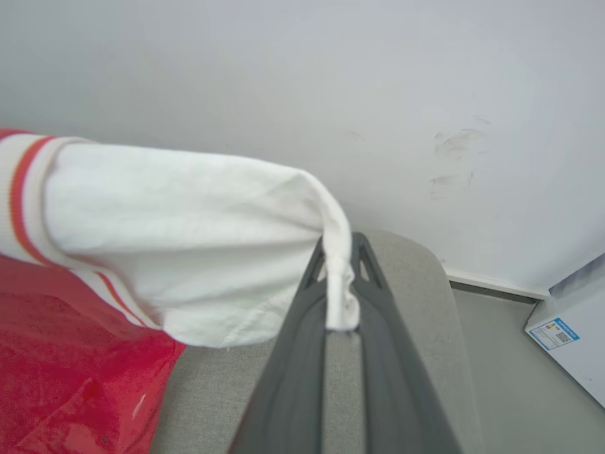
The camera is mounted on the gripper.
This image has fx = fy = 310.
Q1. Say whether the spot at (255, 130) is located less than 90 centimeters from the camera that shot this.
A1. yes

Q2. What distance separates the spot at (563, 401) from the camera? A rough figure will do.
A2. Around 71 centimeters.

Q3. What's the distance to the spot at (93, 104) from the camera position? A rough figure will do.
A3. Depth: 60 centimeters.

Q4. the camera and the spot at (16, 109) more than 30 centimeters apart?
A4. yes

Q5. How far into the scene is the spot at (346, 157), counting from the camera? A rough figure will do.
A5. It's 60 centimeters away.

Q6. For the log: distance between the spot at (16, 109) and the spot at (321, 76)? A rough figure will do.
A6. I get 61 centimeters.

